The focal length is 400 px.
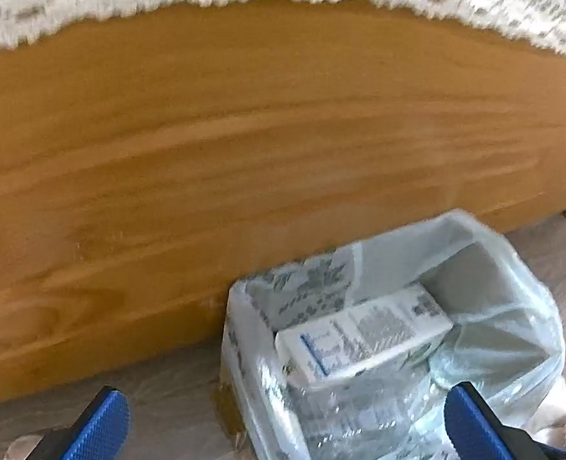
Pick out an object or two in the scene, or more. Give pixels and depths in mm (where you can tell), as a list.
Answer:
- clear plastic bottle (355,419)
- leaf-printed trash bag (516,297): 333 mm
- white carton (367,339): 381 mm

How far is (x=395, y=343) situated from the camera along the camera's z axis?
384 mm

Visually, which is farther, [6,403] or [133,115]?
[6,403]

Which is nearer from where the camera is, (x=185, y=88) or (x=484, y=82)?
(x=185, y=88)

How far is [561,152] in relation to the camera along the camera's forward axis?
0.36 meters

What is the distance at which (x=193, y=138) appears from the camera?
16.7 cm

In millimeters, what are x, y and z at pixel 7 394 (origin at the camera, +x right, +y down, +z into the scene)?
(-274, 152, 296)

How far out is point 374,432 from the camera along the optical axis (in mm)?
383

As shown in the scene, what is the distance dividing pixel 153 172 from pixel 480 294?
0.34 m

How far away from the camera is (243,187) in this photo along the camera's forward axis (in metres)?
0.21

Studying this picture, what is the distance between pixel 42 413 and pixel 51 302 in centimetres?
25.9

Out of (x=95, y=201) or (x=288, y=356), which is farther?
(x=288, y=356)

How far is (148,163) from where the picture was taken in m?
0.17

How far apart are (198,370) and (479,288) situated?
328mm

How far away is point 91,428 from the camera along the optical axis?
0.08 metres

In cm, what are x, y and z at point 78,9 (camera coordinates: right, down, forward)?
(-6.2, -7.0, 9.7)

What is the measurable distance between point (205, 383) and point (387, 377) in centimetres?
20.7

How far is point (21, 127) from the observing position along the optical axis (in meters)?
0.12
